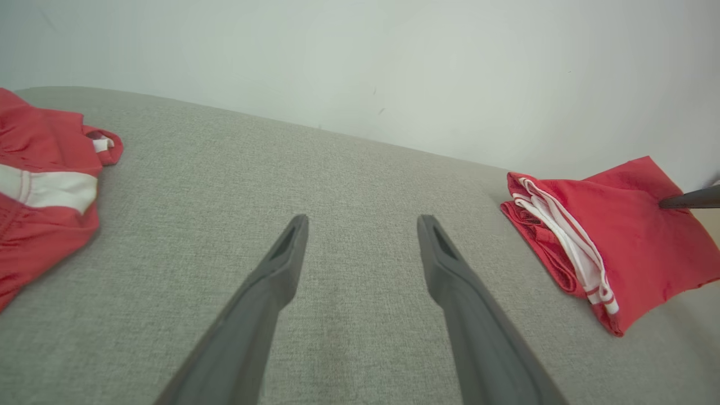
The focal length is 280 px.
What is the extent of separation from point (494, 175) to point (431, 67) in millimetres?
246

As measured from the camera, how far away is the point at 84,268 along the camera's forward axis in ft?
0.470

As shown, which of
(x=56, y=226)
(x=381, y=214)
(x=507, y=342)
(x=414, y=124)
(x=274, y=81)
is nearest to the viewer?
(x=507, y=342)

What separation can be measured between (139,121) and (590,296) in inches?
18.01

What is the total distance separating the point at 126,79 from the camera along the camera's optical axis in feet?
1.498

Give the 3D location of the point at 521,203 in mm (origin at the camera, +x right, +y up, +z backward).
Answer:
(185, -11, -305)

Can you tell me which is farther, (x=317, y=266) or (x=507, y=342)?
(x=317, y=266)

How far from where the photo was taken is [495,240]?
0.267 m

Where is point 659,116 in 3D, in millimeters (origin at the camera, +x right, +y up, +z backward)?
(790, 201, -668)

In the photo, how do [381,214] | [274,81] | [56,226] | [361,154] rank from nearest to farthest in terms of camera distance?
1. [56,226]
2. [381,214]
3. [361,154]
4. [274,81]

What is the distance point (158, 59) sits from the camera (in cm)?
44.8

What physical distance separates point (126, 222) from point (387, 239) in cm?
18.0

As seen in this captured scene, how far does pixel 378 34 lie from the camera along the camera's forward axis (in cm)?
47.8

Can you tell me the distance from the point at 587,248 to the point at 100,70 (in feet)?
2.373

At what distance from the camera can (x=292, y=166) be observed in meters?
0.271

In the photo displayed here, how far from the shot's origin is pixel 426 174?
0.345m

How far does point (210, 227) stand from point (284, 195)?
2.51 inches

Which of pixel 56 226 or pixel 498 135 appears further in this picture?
pixel 498 135

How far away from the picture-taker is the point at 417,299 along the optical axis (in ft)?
0.611

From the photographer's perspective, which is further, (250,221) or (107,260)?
(250,221)

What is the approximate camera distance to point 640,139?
0.703 meters

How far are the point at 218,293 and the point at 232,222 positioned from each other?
0.055 m

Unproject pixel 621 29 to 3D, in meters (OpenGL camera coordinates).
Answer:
(0.548, 0.340, -0.530)
